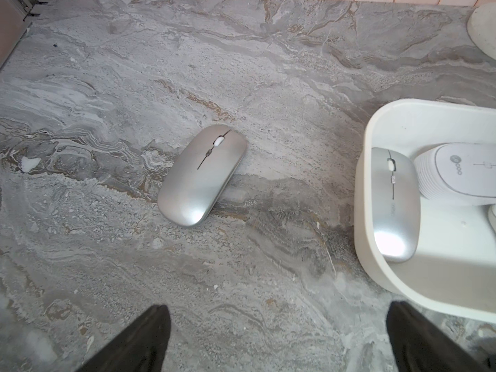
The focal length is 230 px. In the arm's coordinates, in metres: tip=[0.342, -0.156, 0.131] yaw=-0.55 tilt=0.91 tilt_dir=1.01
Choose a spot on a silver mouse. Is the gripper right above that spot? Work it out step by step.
Silver mouse: at (202, 174)
Going straight down, the gripper lands at: (276, 302)
Gap right in the picture ~ -0.071 m
Gap up in the picture ~ 0.104 m
Picture right, in the arm's axes = (cos(yaw), sin(yaw)) = (cos(-0.55), sin(-0.55)) = (0.853, -0.523)
Picture up, in the arm's axes = (-sin(yaw), cos(yaw)) = (0.523, 0.853)
Move = gap right * picture right + gap up * picture up = -0.071 * (0.853, -0.523) + 0.104 * (0.523, 0.853) = (-0.006, 0.126) m
Goal = tip + move = (0.342, -0.156) + (-0.006, 0.126) = (0.336, -0.030) m
Length of the move = sqrt((-0.006)**2 + 0.126**2) = 0.126 m
Lined up (within 0.02 m)? 0.126 >= 0.02, so no
